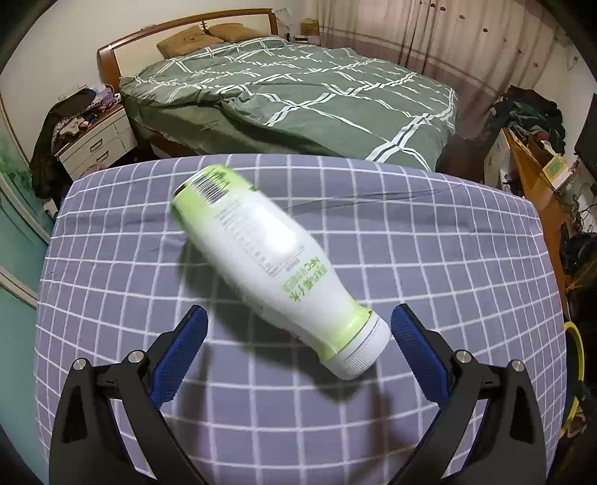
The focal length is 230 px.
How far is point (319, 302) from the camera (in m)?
0.10
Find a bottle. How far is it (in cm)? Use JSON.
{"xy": [276, 269], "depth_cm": 10.6}
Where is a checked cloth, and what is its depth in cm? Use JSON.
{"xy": [429, 231], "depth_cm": 17.5}
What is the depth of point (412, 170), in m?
0.19
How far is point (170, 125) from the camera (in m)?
0.85
